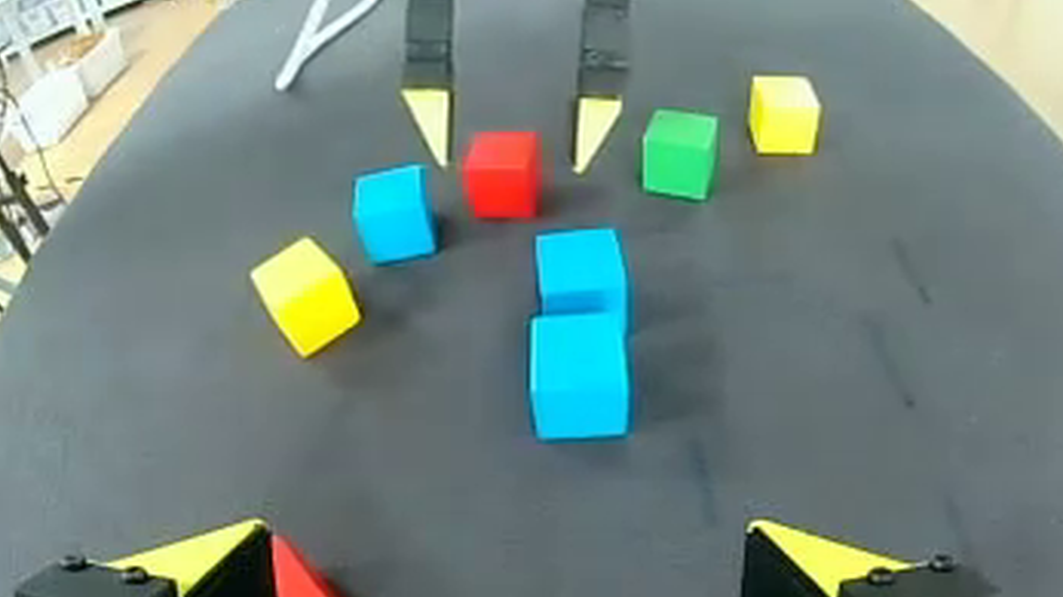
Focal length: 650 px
Going straight from the yellow cube near column 304, row 289 to the blue cube near column 393, row 203 covers 56 millimetres.
Relative to the camera, the yellow cube near column 304, row 289 sits at a depth of 239 millimetres.
The blue cube near column 393, row 203 is roughly 32 millimetres across.
Judging by eye, the green cube near column 678, row 151 is 282 millimetres from the camera.
